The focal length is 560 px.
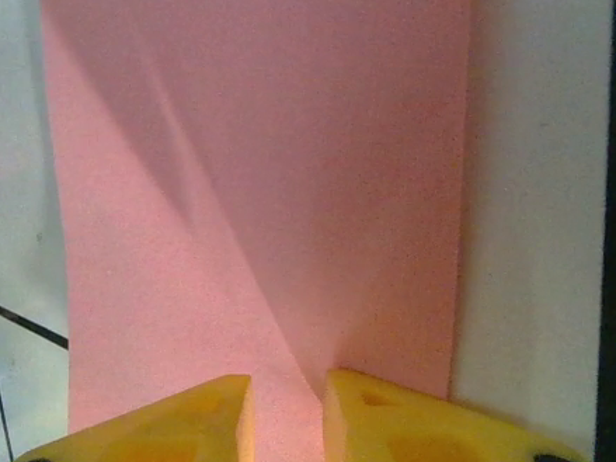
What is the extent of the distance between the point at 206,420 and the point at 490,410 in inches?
1.51

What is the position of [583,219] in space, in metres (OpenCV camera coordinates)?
(0.031, -0.001, 0.065)

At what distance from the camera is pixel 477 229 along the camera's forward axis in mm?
73

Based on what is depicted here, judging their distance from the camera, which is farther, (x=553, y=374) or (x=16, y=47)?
(x=16, y=47)

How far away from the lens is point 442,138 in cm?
7.2

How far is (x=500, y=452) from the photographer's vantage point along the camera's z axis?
2.63 inches

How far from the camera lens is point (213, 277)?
106 mm

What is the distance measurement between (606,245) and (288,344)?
0.176 feet

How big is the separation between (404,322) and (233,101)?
1.76 inches

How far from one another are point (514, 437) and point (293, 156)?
4.9cm

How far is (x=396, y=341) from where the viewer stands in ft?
0.276

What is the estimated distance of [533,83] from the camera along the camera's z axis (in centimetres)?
6.4

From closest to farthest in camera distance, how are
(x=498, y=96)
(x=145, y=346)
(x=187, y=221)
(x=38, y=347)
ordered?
(x=498, y=96) < (x=187, y=221) < (x=145, y=346) < (x=38, y=347)

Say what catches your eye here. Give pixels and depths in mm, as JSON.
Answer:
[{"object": "paper", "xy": [251, 65], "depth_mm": 87}]

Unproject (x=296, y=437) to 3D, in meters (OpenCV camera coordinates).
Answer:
(-0.002, 0.037, 0.103)

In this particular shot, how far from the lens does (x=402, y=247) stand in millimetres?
79

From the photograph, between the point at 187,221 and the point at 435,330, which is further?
the point at 187,221

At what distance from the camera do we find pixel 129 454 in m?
0.071
